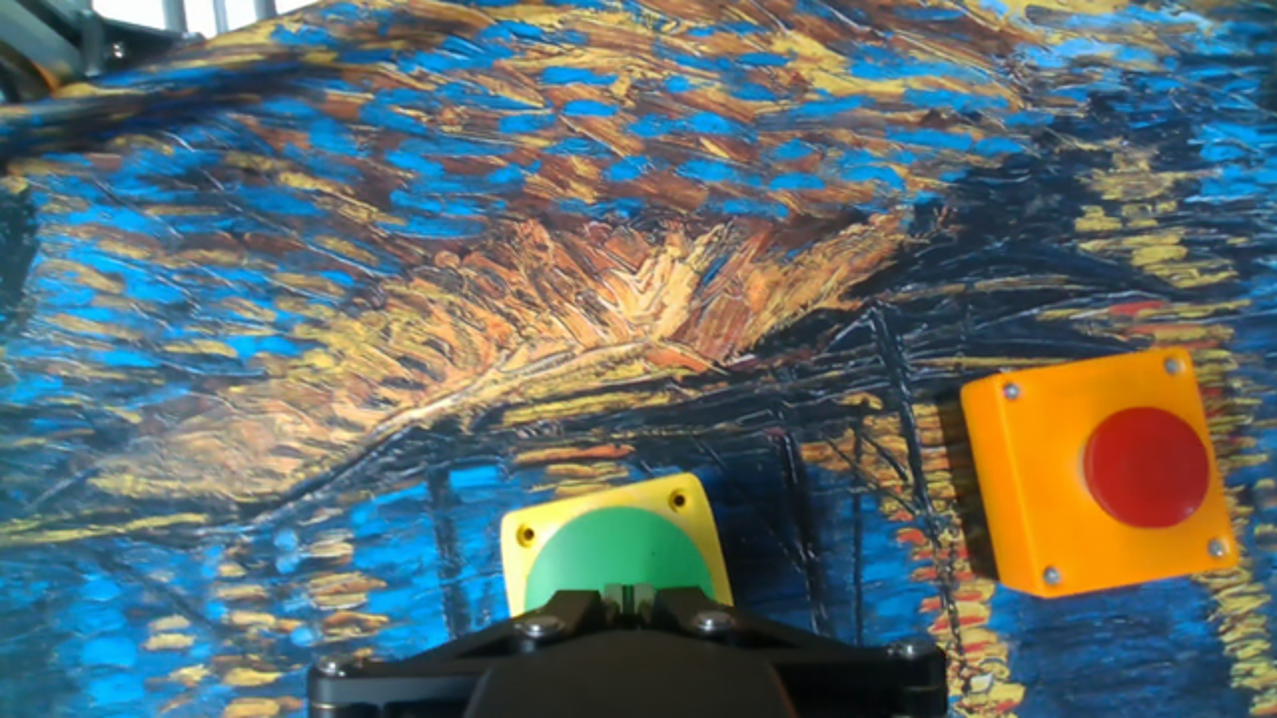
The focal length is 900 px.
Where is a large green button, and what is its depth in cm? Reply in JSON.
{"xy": [599, 549], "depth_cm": 28.1}
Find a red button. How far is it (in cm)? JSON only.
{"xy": [1104, 475], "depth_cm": 28.9}
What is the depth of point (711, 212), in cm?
39.0
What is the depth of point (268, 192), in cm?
38.9
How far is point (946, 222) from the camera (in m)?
0.39
